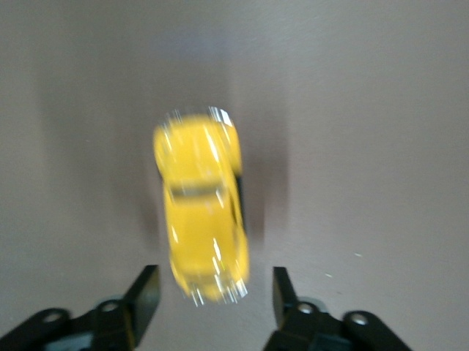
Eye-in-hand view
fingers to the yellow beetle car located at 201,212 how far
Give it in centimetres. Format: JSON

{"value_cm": 5.2}

